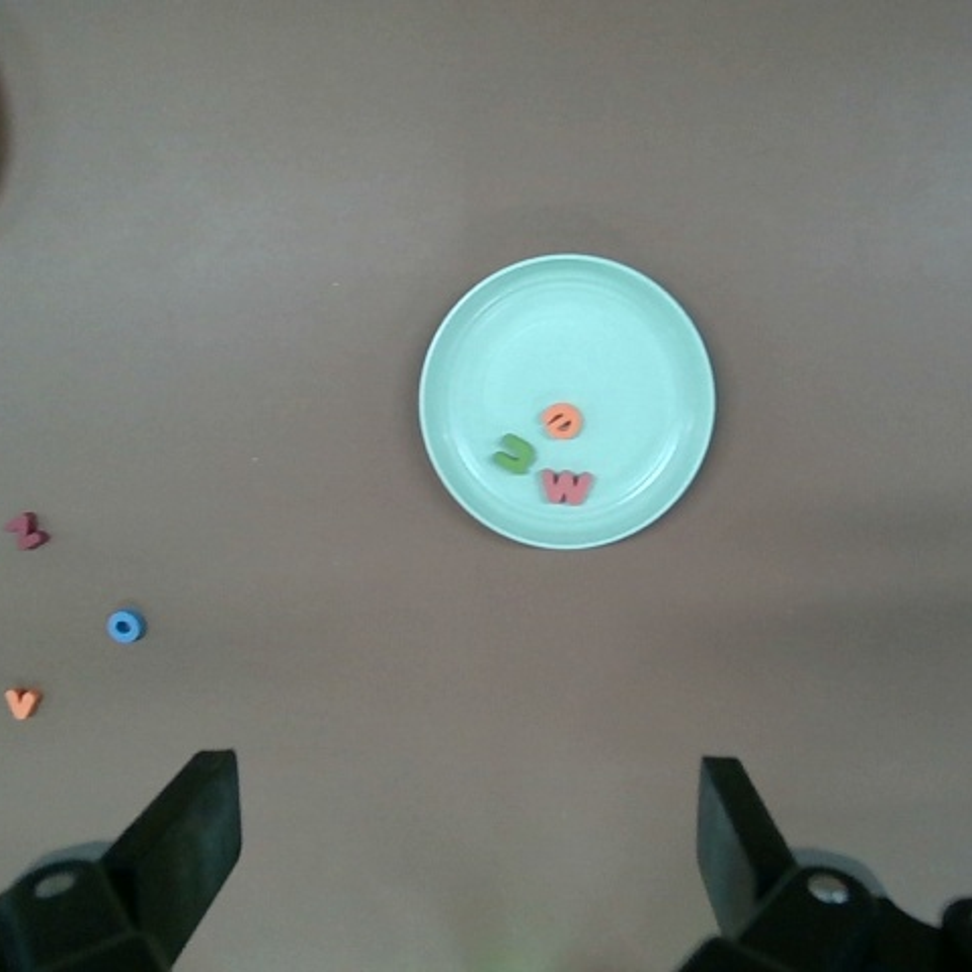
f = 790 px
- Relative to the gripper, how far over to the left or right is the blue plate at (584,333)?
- 5.3 centimeters to the right.
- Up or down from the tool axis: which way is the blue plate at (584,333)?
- Up.
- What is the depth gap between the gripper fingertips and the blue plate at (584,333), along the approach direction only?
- About 39.1 centimeters.
